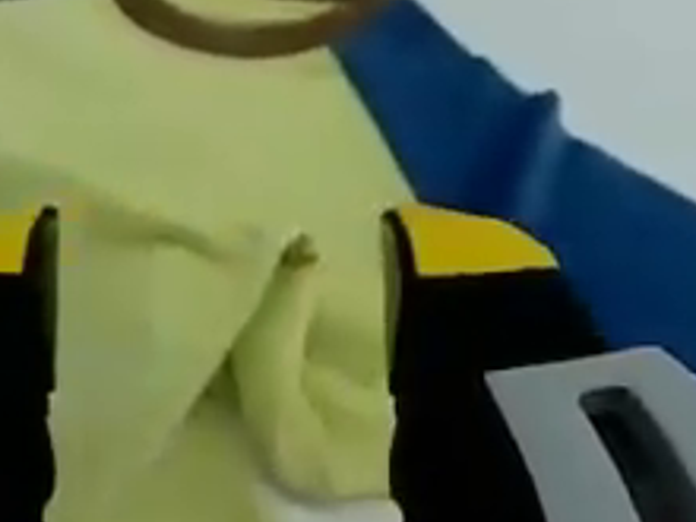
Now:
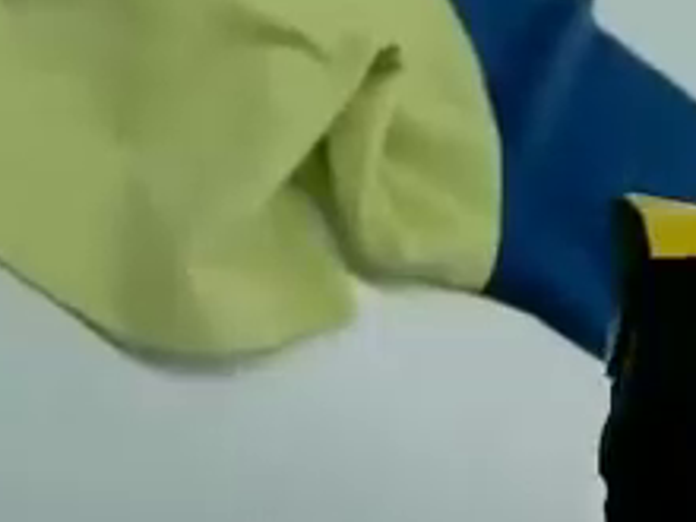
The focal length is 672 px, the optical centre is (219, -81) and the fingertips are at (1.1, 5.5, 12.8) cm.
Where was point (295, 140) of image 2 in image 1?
[194, 369]
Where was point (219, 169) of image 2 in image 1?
[112, 405]
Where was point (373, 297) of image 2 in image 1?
out of view
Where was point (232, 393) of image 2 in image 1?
out of view
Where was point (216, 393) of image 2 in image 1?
out of view
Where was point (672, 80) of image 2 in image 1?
[669, 187]
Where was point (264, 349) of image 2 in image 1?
out of view
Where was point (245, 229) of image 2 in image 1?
[145, 477]
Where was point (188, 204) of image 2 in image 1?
[80, 451]
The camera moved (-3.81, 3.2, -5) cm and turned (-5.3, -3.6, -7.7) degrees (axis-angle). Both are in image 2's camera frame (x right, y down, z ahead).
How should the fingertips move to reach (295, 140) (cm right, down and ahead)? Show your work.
In image 1: (194, 369)
Lens distortion: too large to triangulate
Depth ≈ 20.6 cm
Right of the camera ≈ 2.5 cm
Down from the camera ≈ 7.1 cm
From the fingertips = (right, down, depth) − fingertips = (2.5, 7.1, 20.6) − (1.1, 5.5, 12.8) = (1.4, 1.6, 7.8) cm
Between the fingers? no
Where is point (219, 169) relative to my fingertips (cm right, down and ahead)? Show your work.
In image 1: (112, 405)
Lens distortion: too large to triangulate
Depth ≈ 20.9 cm
Right of the camera ≈ 0.0 cm
Down from the camera ≈ 8.2 cm
From the fingertips = (right, down, depth) − fingertips = (0.0, 8.2, 20.9) − (1.1, 5.5, 12.8) = (-1.1, 2.7, 8.1) cm
Between the fingers? no
